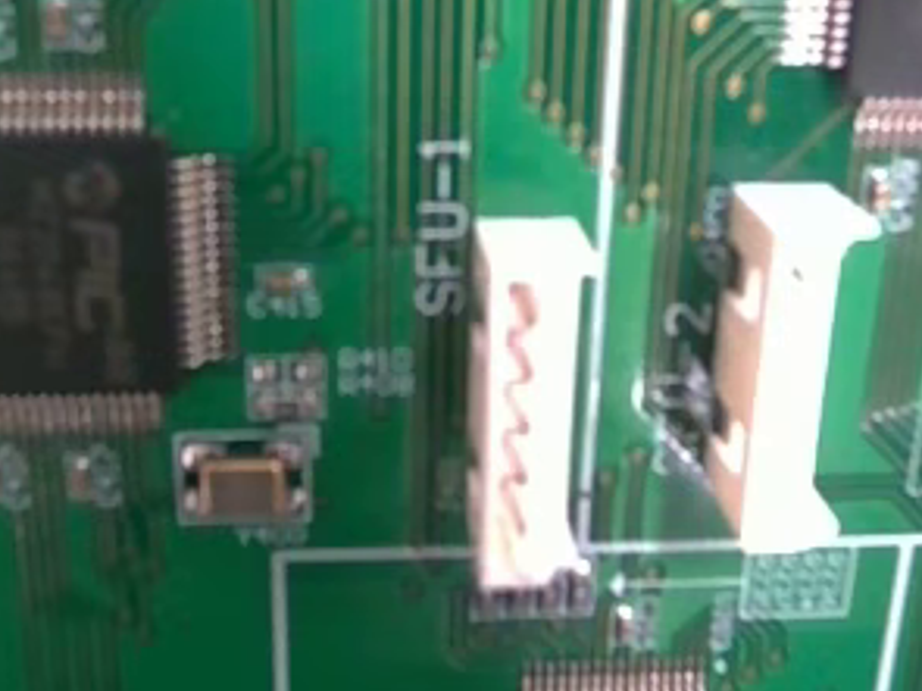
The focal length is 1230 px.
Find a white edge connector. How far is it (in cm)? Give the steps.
Pixel: (770, 354)
Edge pixels: (767, 550), (808, 187)
Size in pixels = √((808 - 767)² + (550 - 187)²) = 365 px
Actual size ≈ 1.3 cm
Depth = focal length × actual size / size in pixels = 1230 × 1.3 / 365 = 4.4 cm
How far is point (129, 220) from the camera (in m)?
0.04
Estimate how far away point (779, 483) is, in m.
0.04
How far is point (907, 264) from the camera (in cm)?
4.7
